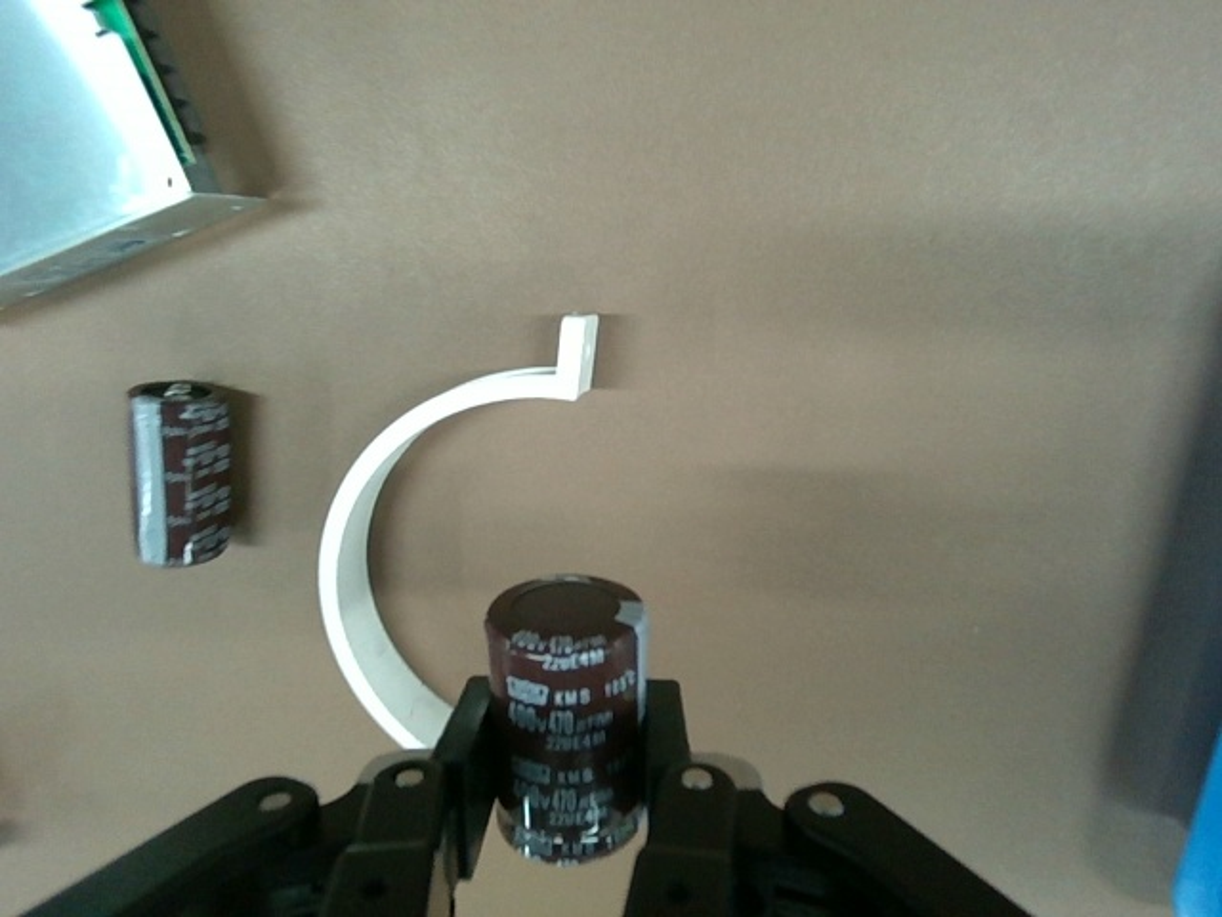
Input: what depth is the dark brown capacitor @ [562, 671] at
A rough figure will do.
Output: 0.13 meters.
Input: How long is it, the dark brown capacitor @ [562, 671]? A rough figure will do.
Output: 0.05 meters.
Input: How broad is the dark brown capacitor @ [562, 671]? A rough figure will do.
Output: 0.03 meters.
